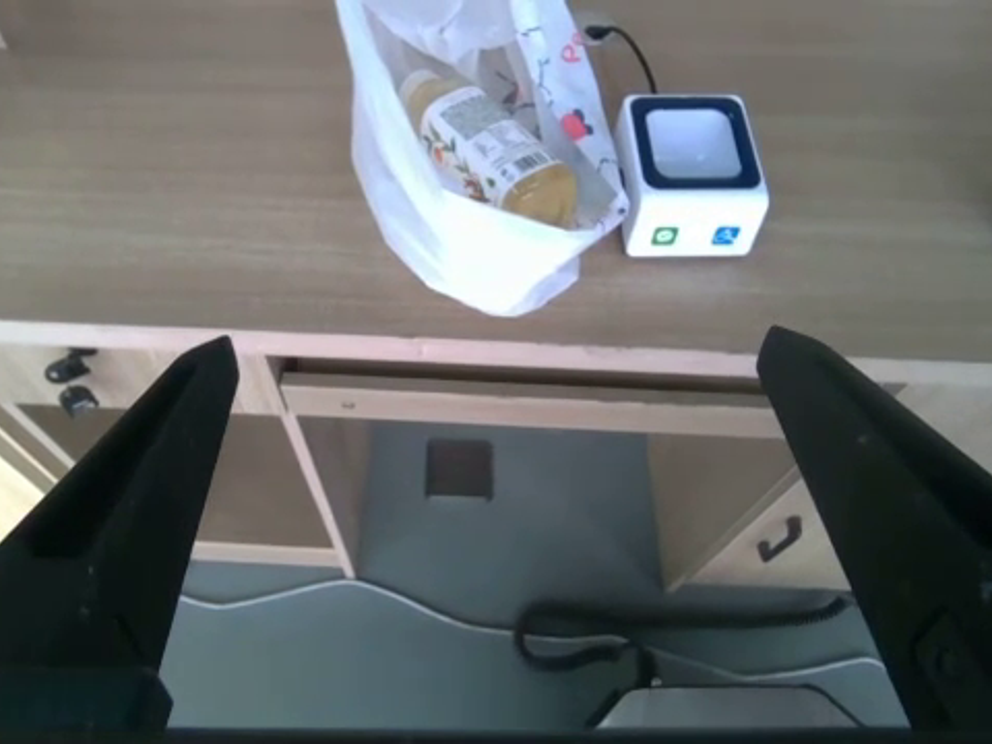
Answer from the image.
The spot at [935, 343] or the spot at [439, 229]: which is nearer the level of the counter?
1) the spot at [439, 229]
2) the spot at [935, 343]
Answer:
2
